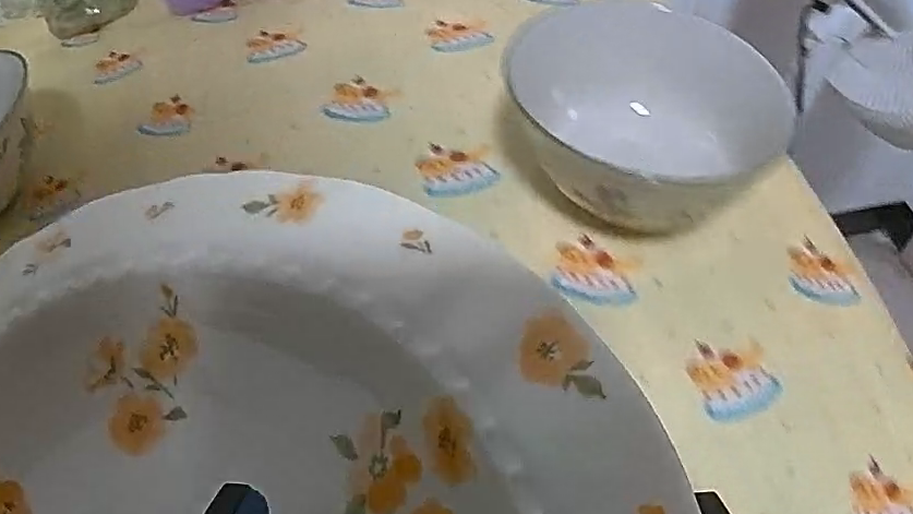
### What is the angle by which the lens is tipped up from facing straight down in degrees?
37 degrees

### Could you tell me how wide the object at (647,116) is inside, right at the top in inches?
4.7 inches

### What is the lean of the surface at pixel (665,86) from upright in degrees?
38 degrees

